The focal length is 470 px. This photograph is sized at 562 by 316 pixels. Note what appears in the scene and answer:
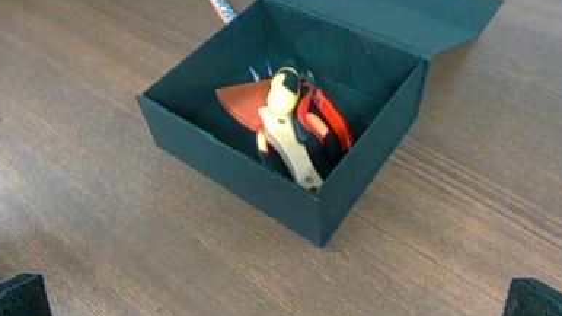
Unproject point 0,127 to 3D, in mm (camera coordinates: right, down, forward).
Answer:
(-319, -35, 529)

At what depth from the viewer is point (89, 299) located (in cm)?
40.0

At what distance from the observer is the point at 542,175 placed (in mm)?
439

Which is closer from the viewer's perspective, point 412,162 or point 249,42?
point 412,162

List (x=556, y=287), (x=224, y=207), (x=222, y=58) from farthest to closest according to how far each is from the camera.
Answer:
(x=222, y=58) > (x=224, y=207) > (x=556, y=287)

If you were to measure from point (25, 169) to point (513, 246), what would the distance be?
473 mm

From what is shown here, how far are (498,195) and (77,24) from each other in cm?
56.5

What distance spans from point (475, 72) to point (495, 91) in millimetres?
34

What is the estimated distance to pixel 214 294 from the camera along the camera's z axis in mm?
395

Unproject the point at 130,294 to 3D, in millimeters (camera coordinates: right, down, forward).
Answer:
(-125, 113, 399)

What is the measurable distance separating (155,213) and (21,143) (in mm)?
191

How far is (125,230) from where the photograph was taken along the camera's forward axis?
437 millimetres

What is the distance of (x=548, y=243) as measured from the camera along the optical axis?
39.9 cm

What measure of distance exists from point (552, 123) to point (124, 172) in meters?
0.43

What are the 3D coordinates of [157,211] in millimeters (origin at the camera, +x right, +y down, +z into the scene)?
(-115, 50, 446)

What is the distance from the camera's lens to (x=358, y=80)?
1.649 feet

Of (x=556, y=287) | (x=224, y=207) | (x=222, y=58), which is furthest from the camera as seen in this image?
(x=222, y=58)

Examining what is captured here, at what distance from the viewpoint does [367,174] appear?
0.43 m

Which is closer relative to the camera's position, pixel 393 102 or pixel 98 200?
pixel 393 102

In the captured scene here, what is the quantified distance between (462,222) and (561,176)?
0.356 feet

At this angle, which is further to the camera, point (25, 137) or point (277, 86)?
point (25, 137)

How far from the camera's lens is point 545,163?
0.45m

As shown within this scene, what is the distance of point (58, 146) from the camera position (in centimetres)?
50.6
